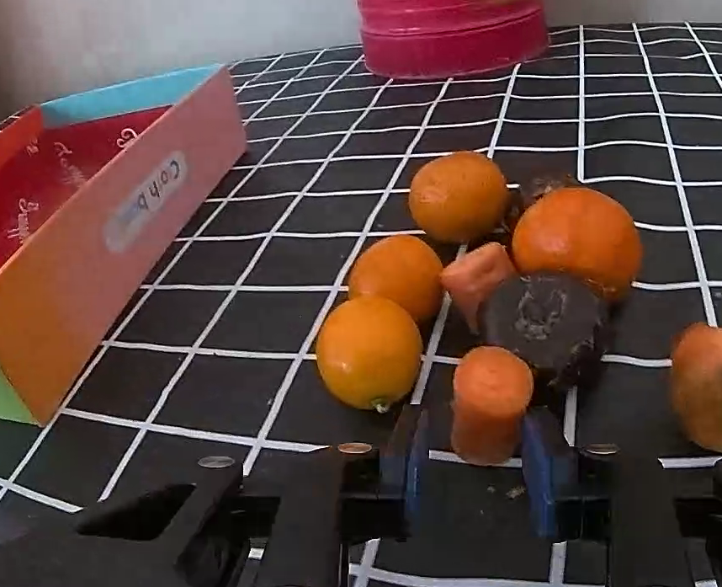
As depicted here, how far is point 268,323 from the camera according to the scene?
23.5 cm

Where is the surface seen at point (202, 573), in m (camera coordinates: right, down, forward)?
(-0.021, 0.035, 0.073)

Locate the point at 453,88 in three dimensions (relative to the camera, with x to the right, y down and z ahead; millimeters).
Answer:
(58, -135, 398)

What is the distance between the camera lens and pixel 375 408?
0.592ft

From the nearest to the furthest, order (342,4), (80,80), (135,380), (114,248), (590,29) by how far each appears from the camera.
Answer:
(135,380) < (114,248) < (590,29) < (342,4) < (80,80)

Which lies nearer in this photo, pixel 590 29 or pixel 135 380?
pixel 135 380

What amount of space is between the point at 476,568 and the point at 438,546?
11 millimetres

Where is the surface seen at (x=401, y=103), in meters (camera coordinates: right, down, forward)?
(0.024, -0.123, 0.396)

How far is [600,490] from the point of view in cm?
8.7

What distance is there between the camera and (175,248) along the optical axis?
11.90 inches

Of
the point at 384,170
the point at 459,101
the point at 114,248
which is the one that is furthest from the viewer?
the point at 459,101

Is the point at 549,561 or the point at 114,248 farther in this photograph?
the point at 114,248

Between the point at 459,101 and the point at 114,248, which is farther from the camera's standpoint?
the point at 459,101

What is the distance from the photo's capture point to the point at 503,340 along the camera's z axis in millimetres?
169

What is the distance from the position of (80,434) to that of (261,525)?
0.147m

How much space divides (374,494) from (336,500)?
0.43 inches

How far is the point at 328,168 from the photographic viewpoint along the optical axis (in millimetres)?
336

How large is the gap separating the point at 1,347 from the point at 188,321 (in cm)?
7.9

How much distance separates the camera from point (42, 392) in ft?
0.697

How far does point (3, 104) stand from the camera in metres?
0.746

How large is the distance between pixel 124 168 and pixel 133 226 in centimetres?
2.6

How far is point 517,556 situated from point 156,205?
22.6cm

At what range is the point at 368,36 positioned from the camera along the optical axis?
44.9 centimetres
